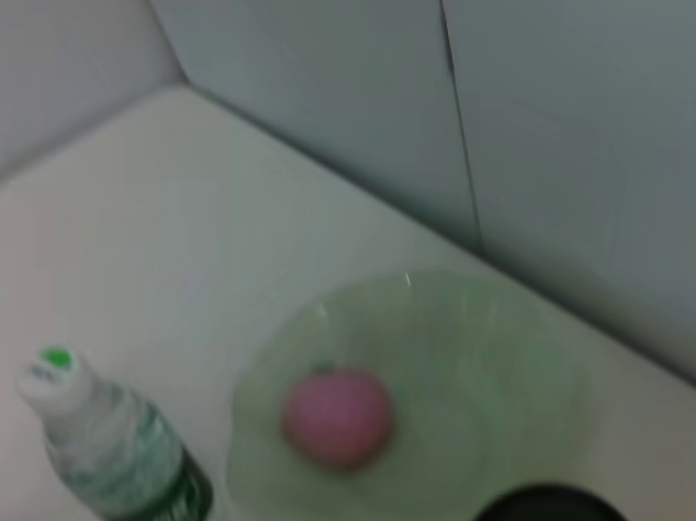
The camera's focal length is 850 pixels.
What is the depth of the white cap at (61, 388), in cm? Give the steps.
Real size ≈ 3.1 cm
Edge pixels: (35, 359), (79, 408)
Apparent size = sqrt((79 - 35)^2 + (408 - 359)^2) = 66 px
Depth = focal length * real size / apparent size = 850 * 3.1 / 66 = 39.9 cm
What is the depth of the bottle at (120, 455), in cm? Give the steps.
Real size ≈ 5.8 cm
Edge pixels: (78, 498), (161, 415)
Apparent size = sqrt((161 - 78)^2 + (498 - 415)^2) = 117 px
Depth = focal length * real size / apparent size = 850 * 5.8 / 117 = 42.1 cm
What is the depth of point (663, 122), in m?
0.43
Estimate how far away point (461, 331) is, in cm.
56.4
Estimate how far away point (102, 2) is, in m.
0.80
